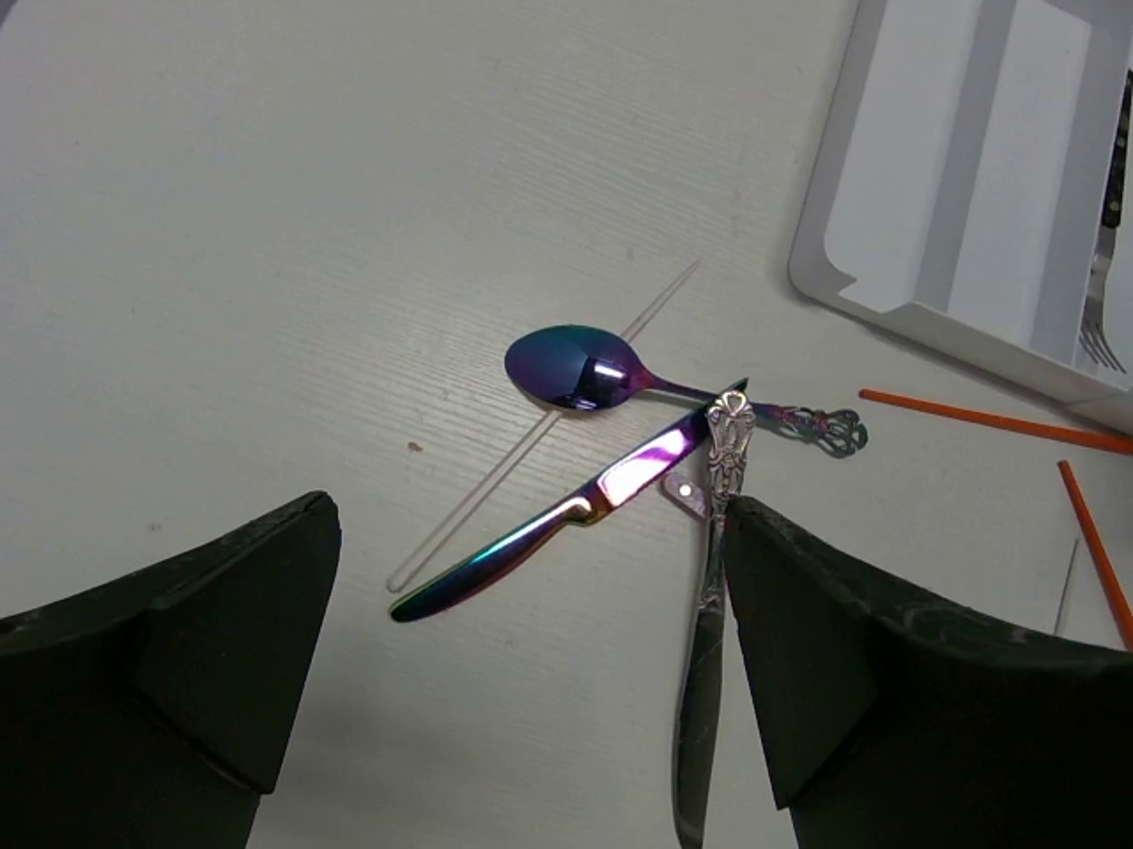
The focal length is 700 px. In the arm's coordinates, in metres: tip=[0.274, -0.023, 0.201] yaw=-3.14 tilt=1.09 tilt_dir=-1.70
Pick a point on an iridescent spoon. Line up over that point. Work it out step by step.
Iridescent spoon: at (572, 367)
Going straight down, the gripper lands at: (451, 537)
Gap right in the image ~ 0.056 m
Gap up in the image ~ 0.084 m
Image right, in the arm's axes = (cos(yaw), sin(yaw)) = (cos(-3.14), sin(-3.14)) = (-1.000, -0.002)
Image up, in the arm's axes = (-sin(yaw), cos(yaw)) = (0.002, -1.000)
Move = gap right * image right + gap up * image up = 0.056 * (-1.000, -0.002) + 0.084 * (0.002, -1.000) = (-0.056, -0.084) m
Target = tip + move = (0.274, -0.023) + (-0.056, -0.084) = (0.218, -0.107) m
Length of the move = sqrt((-0.056)**2 + (-0.084)**2) = 0.101 m
Lined up before moving (within 0.02 m)? 0.101 >= 0.02, so no
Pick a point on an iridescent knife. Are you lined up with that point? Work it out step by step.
Iridescent knife: at (604, 494)
Going straight down, the gripper lands at: (451, 537)
Gap right in the image ~ 0.075 m
Gap up in the image ~ 0.022 m
Image right, in the arm's axes = (cos(yaw), sin(yaw)) = (cos(-3.14), sin(-3.14)) = (-1.000, -0.002)
Image up, in the arm's axes = (-sin(yaw), cos(yaw)) = (0.002, -1.000)
Move = gap right * image right + gap up * image up = 0.075 * (-1.000, -0.002) + 0.022 * (0.002, -1.000) = (-0.075, -0.022) m
Target = tip + move = (0.274, -0.023) + (-0.075, -0.022) = (0.199, -0.045) m
Length of the move = sqrt((-0.075)**2 + (-0.022)**2) = 0.078 m
Lined up (within 0.02 m)? 0.078 >= 0.02, so no
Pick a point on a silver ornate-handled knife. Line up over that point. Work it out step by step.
Silver ornate-handled knife: at (730, 416)
Going straight down, the gripper lands at: (451, 537)
Gap right in the image ~ 0.139 m
Gap up in the image ~ 0.062 m
Image right, in the arm's axes = (cos(yaw), sin(yaw)) = (cos(-3.14), sin(-3.14)) = (-1.000, -0.002)
Image up, in the arm's axes = (-sin(yaw), cos(yaw)) = (0.002, -1.000)
Move = gap right * image right + gap up * image up = 0.139 * (-1.000, -0.002) + 0.062 * (0.002, -1.000) = (-0.139, -0.062) m
Target = tip + move = (0.274, -0.023) + (-0.139, -0.062) = (0.135, -0.085) m
Length of the move = sqrt((-0.139)**2 + (-0.062)**2) = 0.152 m
Lined up before moving (within 0.02 m)? 0.152 >= 0.02, so no
